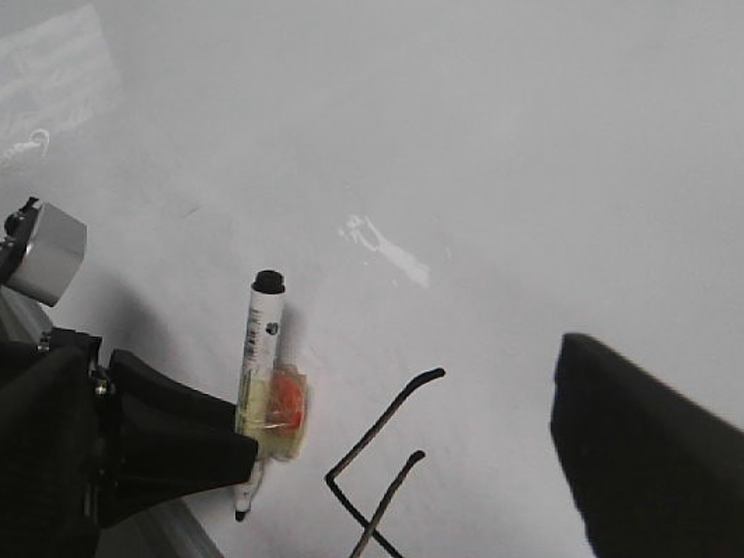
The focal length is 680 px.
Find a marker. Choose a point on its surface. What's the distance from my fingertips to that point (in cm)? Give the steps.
Where the fingertips would meet: at (329, 393), depth ~ 11.7 cm
Marker: at (268, 290), depth ~ 34.6 cm
Forward = object depth - fingertip depth = 34.6 - 11.7 = 22.9 cm
Right of the fingertips ~ -2.9 cm
Down from the fingertips ~ 1.1 cm
Total distance = sqrt(forward**2 + right**2 + down**2) = sqrt(22.9**2 + (-2.9)**2 + 1.1**2) = 23.1 cm
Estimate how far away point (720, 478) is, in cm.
7.3
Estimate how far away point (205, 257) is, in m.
0.408
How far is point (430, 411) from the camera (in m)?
0.307
